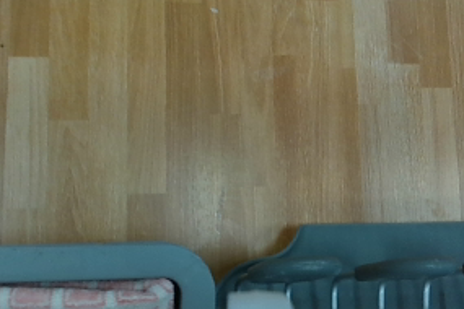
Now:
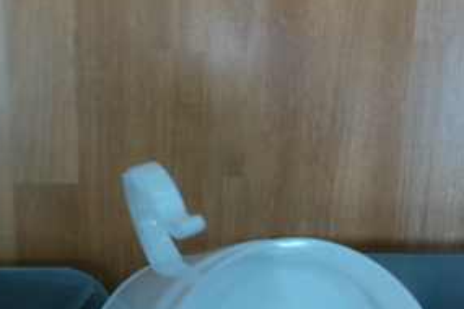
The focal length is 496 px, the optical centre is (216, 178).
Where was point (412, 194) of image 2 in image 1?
[372, 194]
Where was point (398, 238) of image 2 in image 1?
[367, 223]
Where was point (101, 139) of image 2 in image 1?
[180, 165]
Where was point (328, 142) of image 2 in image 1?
[315, 163]
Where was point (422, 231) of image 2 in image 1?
[382, 218]
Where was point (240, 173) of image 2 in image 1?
[264, 184]
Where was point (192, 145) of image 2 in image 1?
[234, 167]
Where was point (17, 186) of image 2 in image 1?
[130, 195]
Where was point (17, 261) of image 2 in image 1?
hidden
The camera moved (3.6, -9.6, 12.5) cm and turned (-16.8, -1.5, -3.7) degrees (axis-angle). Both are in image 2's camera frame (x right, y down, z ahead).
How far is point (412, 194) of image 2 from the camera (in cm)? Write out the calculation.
In image 1: (372, 194)
Lens distortion: small
Without the rotation = (372, 194) rotated by (16.8, 1.5, 3.7) degrees = (395, 56)
Shift in y = 56 - 194 = -138 px
Pixels from centre = 56 - 178 = -122 px
Depth = (focal length * move down - pixels from centre * move ahead) / shift = (496 * (-9.6) - (-122) * 12.5) / (-138) = (-4761.6 - (-1525)) / (-138) = -3236.6 / (-138) = 23.5 cm
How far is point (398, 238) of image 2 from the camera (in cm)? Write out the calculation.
In image 1: (367, 223)
Lens distortion: small
Without the rotation = (367, 223) rotated by (16.8, 1.5, 3.7) degrees = (385, 86)
Shift in y = 86 - 238 = -152 px
Pixels from centre = 86 - 178 = -92 px
Depth = (focal length * move down - pixels from centre * move ahead) / shift = (496 * (-9.6) - (-92) * 12.5) / (-152) = (-4761.6 - (-1150)) / (-152) = -3611.6 / (-152) = 23.8 cm
